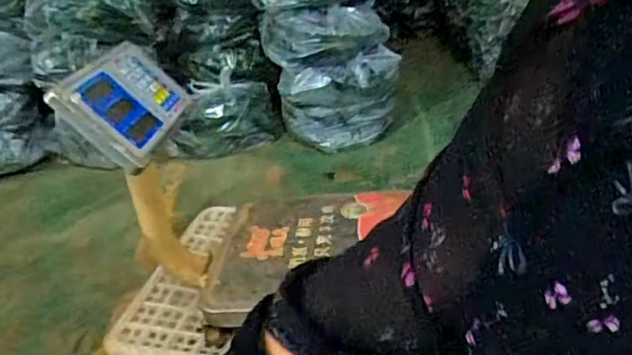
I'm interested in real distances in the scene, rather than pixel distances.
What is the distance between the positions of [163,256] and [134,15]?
108.9cm

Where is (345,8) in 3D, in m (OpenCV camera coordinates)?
(0.093, -0.526, 1.747)

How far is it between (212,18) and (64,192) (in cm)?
80.3

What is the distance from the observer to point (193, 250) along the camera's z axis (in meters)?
1.084

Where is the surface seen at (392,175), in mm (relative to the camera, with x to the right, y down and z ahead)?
(255, -8, 1877)

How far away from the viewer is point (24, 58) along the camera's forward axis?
5.560 ft

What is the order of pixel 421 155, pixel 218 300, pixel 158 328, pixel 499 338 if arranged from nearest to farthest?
pixel 499 338
pixel 218 300
pixel 158 328
pixel 421 155

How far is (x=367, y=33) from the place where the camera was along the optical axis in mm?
1813

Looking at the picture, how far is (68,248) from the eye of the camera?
4.798 feet

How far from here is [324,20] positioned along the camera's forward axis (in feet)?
5.576

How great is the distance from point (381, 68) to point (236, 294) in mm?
1143

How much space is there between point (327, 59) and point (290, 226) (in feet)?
2.961

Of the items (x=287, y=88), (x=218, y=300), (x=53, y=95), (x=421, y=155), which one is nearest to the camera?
(x=53, y=95)

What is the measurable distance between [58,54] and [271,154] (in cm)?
70.5

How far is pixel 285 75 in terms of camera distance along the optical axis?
5.630ft

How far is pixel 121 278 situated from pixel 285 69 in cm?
76.9

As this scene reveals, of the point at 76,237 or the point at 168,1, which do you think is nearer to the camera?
the point at 76,237

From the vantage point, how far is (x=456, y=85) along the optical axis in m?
1.991

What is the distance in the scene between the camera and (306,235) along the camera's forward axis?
3.038ft

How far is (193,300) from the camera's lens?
953mm

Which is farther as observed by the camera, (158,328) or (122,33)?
(122,33)

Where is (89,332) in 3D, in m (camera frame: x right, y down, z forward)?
(-0.454, 0.310, 1.145)

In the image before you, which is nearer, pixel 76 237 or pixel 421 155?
pixel 76 237
